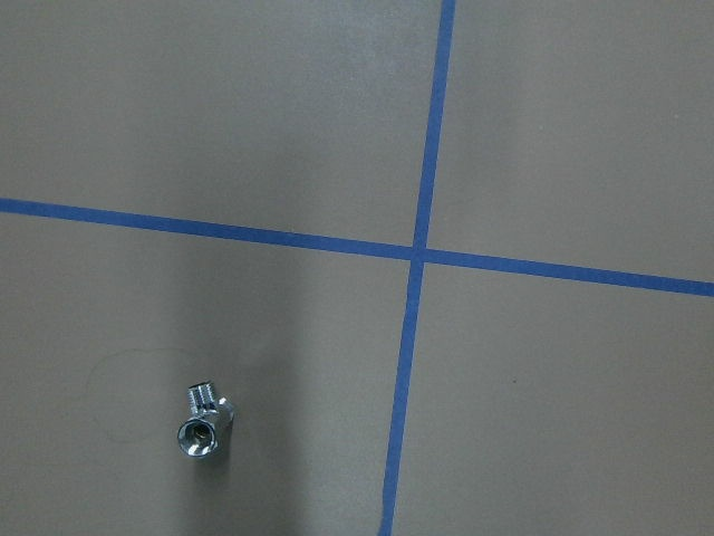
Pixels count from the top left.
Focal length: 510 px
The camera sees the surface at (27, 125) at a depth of 0.375 m.
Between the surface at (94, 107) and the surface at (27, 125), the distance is 0.051 m.
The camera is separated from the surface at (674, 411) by 0.381 m.
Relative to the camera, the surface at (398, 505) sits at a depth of 0.380 m.
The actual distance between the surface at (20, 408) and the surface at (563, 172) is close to 0.435 m.
